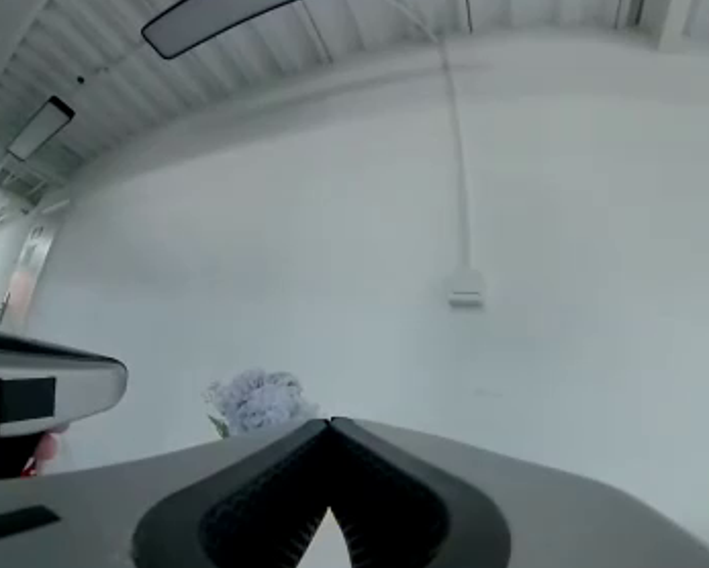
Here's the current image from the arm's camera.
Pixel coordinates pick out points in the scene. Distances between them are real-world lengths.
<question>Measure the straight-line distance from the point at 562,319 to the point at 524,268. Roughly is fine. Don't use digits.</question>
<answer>seventeen centimetres</answer>
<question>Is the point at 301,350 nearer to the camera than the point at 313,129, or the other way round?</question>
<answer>the point at 301,350</answer>
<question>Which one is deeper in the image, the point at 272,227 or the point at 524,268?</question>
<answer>the point at 272,227</answer>
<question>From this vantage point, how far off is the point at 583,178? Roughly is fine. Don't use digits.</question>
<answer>eighty centimetres</answer>
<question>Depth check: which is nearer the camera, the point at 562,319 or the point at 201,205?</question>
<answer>the point at 562,319</answer>
